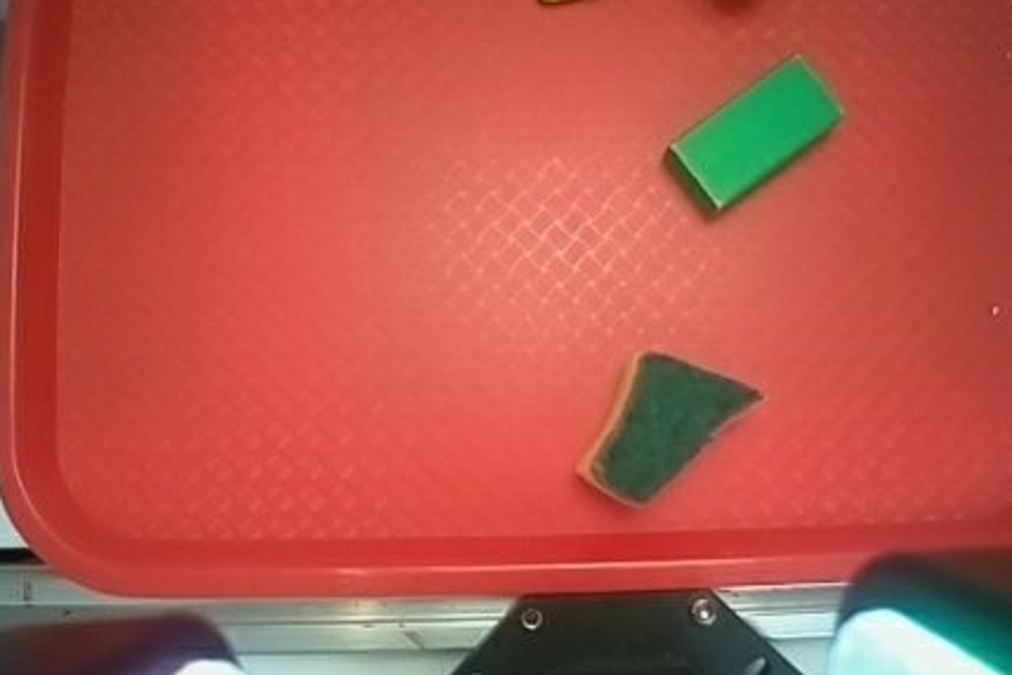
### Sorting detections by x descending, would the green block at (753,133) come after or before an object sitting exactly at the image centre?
before

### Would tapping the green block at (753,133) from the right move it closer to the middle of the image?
yes

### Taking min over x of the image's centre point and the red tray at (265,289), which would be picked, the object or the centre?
the object

